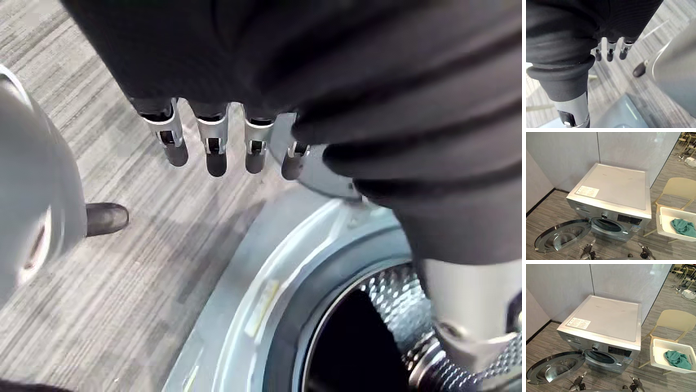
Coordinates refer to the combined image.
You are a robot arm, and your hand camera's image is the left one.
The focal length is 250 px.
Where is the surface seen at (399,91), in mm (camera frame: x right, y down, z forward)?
(28, -24, 53)

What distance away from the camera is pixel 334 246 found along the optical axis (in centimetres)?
33.5

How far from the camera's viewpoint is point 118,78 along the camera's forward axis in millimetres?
91

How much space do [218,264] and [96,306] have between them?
9.85 inches

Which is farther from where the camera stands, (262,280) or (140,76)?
(262,280)

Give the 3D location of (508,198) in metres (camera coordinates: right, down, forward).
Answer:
(0.072, -0.001, 0.074)

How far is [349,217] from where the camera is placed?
34.4cm

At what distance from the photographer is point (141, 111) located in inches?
4.62

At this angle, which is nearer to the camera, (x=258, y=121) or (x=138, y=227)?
(x=258, y=121)

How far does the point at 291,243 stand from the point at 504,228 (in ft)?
0.965

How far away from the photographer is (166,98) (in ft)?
0.342

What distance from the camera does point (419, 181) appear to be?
76 millimetres

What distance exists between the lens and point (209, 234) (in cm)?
59.1

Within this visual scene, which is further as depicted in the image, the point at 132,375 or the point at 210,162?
the point at 132,375

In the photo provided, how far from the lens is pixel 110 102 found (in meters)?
0.529

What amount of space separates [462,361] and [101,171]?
608mm

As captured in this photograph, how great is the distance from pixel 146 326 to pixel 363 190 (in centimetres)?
57.9
